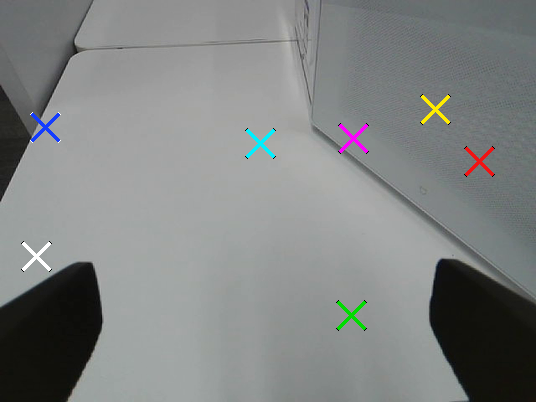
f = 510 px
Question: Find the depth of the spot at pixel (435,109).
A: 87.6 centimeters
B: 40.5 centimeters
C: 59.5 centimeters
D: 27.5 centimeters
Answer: B

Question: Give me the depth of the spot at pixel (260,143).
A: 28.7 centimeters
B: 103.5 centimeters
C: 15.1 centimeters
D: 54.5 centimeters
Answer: D

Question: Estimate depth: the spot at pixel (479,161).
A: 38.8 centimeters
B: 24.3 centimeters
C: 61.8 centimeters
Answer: A

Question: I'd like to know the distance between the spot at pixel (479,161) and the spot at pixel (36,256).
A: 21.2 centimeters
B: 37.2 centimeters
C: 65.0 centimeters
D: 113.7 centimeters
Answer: B

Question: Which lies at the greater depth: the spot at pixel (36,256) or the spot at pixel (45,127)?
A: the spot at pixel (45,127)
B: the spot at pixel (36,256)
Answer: A

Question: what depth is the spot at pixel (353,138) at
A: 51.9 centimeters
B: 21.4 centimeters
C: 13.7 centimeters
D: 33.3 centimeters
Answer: A

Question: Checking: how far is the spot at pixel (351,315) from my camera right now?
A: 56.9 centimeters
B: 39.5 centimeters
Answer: B

